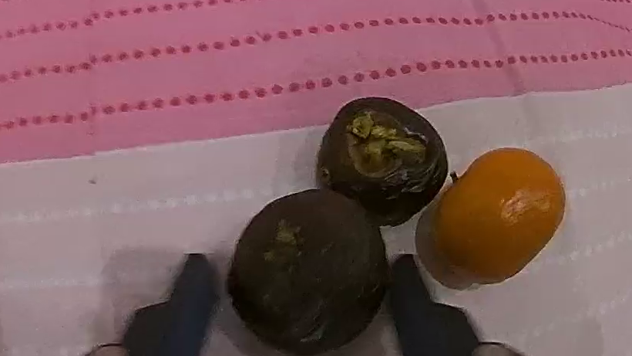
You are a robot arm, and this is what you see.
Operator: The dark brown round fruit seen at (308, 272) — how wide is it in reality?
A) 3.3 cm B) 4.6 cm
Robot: A
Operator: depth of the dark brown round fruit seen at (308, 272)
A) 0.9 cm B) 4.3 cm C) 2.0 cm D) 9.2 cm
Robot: D
